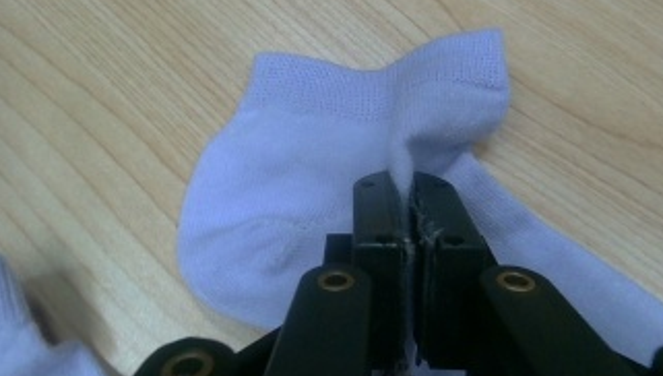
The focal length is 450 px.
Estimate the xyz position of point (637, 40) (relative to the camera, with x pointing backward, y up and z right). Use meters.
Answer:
(-0.127, 0.044, 0.090)

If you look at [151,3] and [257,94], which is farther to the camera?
[151,3]

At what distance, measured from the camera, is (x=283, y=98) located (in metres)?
0.109

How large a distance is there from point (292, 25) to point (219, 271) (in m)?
0.080

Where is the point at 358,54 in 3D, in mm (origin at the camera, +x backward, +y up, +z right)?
(-132, 39, 8)

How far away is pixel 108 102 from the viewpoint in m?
0.133

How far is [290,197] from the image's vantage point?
100mm

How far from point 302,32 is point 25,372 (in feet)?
0.360

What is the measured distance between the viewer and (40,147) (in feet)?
0.424

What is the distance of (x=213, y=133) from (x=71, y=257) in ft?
0.158

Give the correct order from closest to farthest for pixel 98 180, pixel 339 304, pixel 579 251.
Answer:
pixel 339 304 < pixel 579 251 < pixel 98 180

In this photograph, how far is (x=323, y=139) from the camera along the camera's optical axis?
103 mm

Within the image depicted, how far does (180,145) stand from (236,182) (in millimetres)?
34

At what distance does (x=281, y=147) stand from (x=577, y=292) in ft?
0.228

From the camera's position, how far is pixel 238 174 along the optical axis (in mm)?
102

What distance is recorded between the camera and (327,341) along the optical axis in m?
0.057

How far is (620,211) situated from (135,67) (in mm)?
141

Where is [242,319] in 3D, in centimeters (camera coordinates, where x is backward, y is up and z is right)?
(-9.2, -2.7, -1.8)

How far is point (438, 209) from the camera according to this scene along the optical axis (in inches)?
3.21

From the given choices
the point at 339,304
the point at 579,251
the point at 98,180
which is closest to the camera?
the point at 339,304

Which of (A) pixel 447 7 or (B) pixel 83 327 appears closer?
(B) pixel 83 327

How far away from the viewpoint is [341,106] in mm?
107

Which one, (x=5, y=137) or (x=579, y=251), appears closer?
(x=579, y=251)
